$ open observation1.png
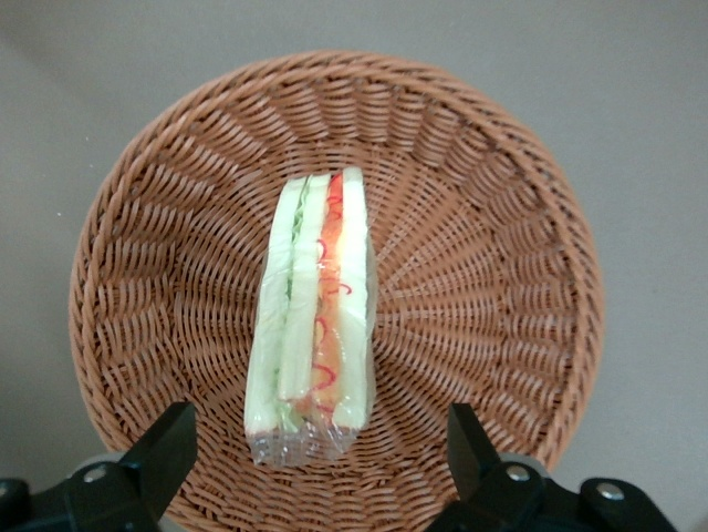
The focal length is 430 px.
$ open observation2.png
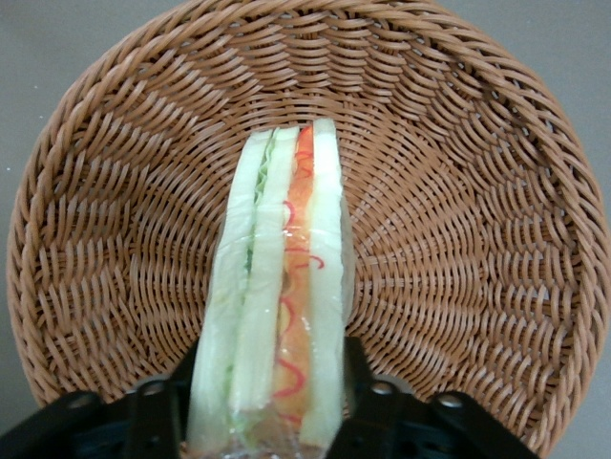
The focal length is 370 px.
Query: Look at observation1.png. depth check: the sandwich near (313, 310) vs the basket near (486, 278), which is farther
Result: Farther: the basket
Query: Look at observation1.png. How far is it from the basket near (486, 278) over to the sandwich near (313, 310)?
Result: I get 139mm.
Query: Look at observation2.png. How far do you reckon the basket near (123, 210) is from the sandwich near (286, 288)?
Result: My estimate is 142mm.
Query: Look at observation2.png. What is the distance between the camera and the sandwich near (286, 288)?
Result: It's roughly 120mm from the lens.
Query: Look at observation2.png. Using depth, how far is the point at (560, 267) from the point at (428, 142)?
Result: Just about 94mm.
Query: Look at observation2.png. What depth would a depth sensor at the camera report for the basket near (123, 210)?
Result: Somewhere near 215mm.
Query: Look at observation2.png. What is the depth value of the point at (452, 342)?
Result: Roughly 223mm from the viewpoint.
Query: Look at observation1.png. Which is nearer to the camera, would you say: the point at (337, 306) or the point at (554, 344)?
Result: The closer one is the point at (337, 306).
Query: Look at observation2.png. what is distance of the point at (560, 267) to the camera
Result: Maybe 184mm.
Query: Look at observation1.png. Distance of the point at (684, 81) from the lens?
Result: Its depth is about 280mm.
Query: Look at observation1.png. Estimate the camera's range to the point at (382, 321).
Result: Roughly 274mm.
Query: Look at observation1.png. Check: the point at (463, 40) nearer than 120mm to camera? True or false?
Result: false
